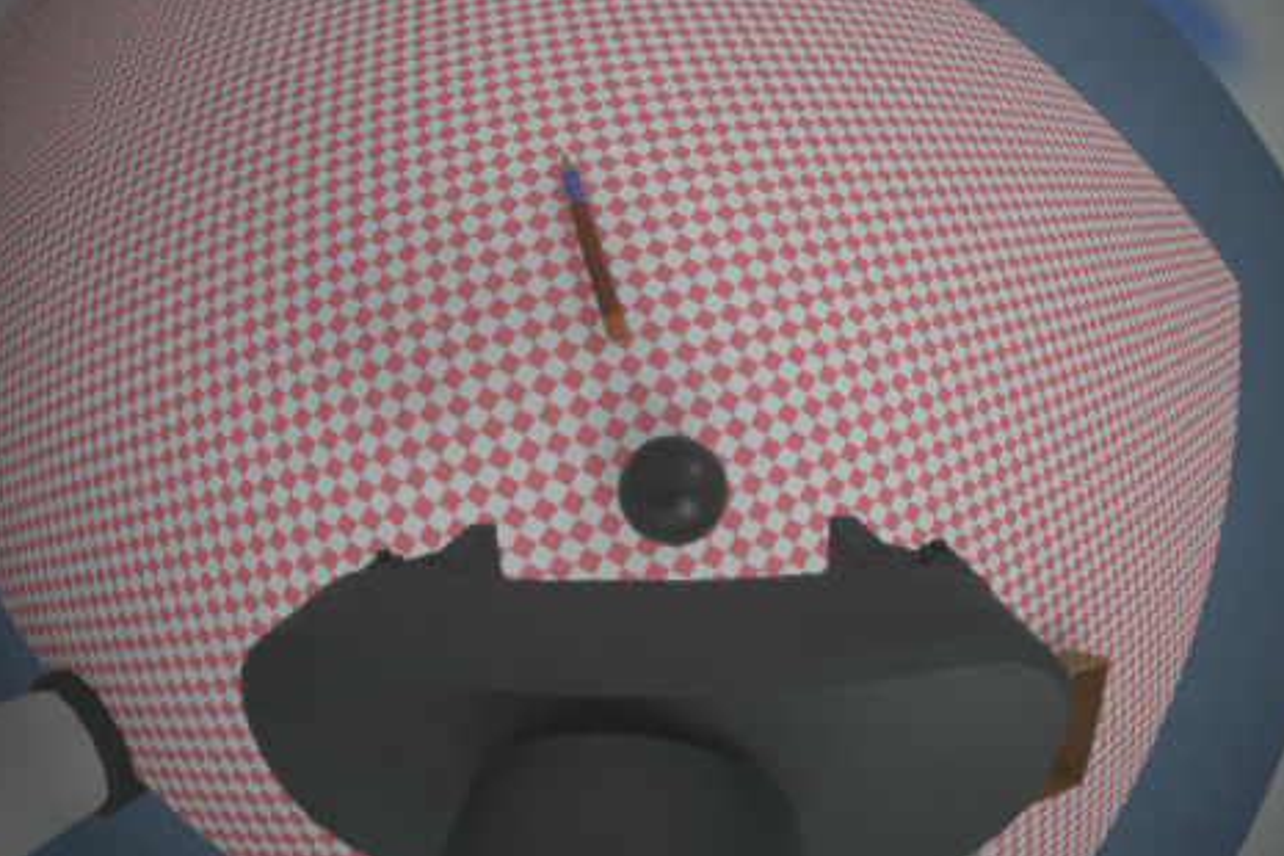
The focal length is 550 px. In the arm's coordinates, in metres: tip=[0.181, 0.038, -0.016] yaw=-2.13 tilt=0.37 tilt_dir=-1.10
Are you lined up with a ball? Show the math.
Ball: at (672, 490)
Where the gripper would land: (637, 533)
Error right in the picture ≈ 0.009 m
Error up in the picture ≈ 0.018 m
Picture right, in the arm's axes = (cos(yaw), sin(yaw)) = (cos(-2.13), sin(-2.13)) = (-0.531, -0.848)
Picture up, in the arm's axes = (-sin(yaw), cos(yaw)) = (0.848, -0.531)
Move = error right × picture right + error up × picture up = 0.009 × (-0.531, -0.848) + 0.018 × (0.848, -0.531) = (0.010, -0.017) m
Target = tip + move = (0.181, 0.038) + (0.010, -0.017) = (0.191, 0.021) m
Length of the move = √(0.010² + (-0.017)²) = 0.01972 m
Lined up (within 0.02 m)? 0.01972 < 0.02, so yes
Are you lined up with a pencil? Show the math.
Pencil: at (592, 252)
Where the gripper would land: (637, 533)
Error right in the picture ≈ -0.019 m
Error up in the picture ≈ 0.119 m
Picture right, in the arm's axes = (cos(yaw), sin(yaw)) = (cos(-2.13), sin(-2.13)) = (-0.531, -0.848)
Picture up, in the arm's axes = (-sin(yaw), cos(yaw)) = (0.848, -0.531)
Move = error right × picture right + error up × picture up = -0.019 × (-0.531, -0.848) + 0.119 × (0.848, -0.531) = (0.111, -0.047) m
Target = tip + move = (0.181, 0.038) + (0.111, -0.047) = (0.292, -0.009) m
Length of the move = √(0.111² + (-0.047)²) = 0.121 m
Lined up (within 0.02 m)? 0.121 ≥ 0.02, so no
